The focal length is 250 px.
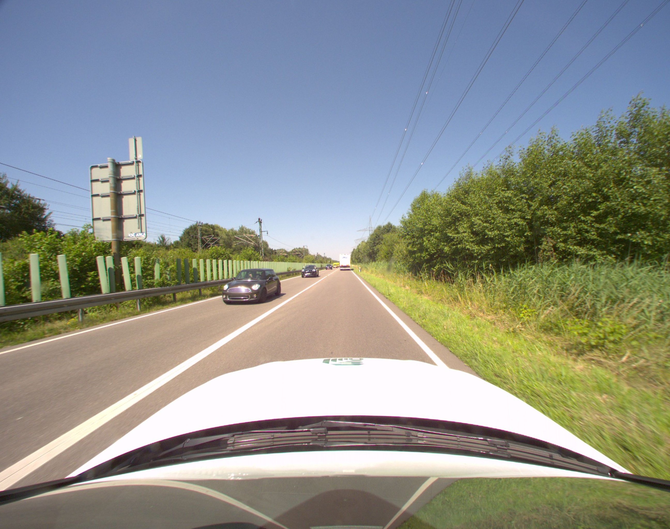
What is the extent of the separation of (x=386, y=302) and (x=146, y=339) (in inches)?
295

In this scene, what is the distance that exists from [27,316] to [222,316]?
4.16m

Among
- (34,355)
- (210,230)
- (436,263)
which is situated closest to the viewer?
(34,355)

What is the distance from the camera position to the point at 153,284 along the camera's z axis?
1021cm

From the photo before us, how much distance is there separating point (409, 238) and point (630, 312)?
703 inches

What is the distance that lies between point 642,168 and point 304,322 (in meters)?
10.3

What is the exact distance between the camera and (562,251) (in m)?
9.08

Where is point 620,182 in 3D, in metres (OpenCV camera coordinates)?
(9.13, -2.58, 8.17)

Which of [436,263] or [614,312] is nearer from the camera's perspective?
[614,312]

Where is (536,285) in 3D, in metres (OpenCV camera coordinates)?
(4.97, 0.56, 6.34)

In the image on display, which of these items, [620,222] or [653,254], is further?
[620,222]

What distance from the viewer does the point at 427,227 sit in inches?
703

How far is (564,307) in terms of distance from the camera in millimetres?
5264

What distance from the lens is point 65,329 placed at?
636 cm

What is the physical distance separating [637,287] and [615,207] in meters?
4.08

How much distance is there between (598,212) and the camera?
306 inches

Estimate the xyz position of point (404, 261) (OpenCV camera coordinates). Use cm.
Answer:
(718, -17, 2777)

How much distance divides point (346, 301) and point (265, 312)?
11.1ft

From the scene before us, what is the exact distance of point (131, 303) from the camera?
975 centimetres

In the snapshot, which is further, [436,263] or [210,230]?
[210,230]

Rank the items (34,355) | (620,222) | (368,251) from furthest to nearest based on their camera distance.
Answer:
(368,251) > (620,222) > (34,355)

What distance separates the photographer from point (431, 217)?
704 inches

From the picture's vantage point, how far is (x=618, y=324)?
14.4 ft
